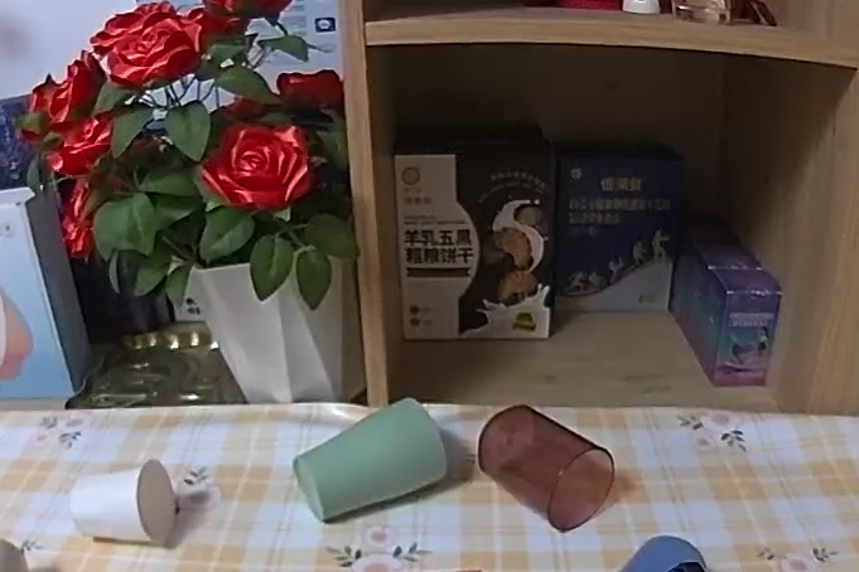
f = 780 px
- Reading the image line by line, starting at the top like a page of text, which of the teal cup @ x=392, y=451 or the white vase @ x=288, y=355 comes later?
- The teal cup
- A card covers exactly one half of the image, right or left. Which half must it be if the white vase is hidden?
- Left
- If this photo were flipped top to bottom, which half would the white vase appear in, right or left?
- Left
